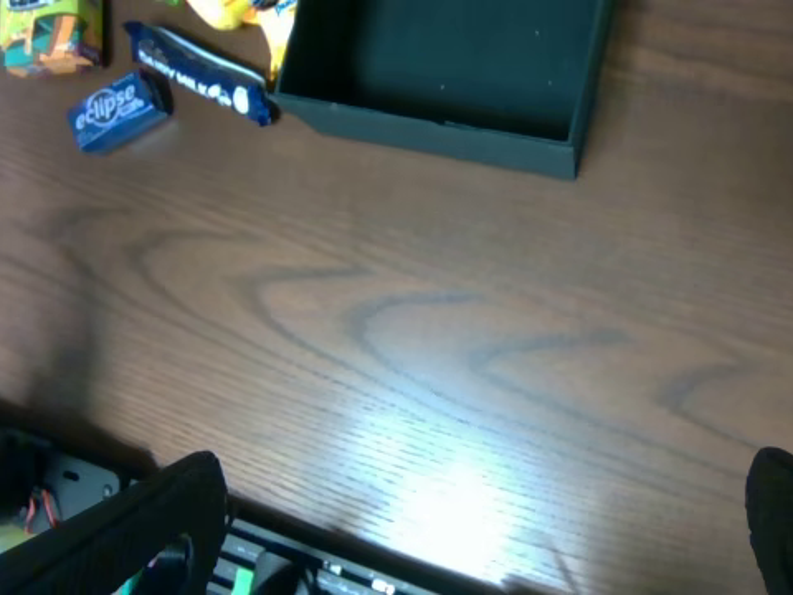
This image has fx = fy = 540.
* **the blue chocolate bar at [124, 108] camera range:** 17 in
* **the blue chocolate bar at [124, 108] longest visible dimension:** 3 in
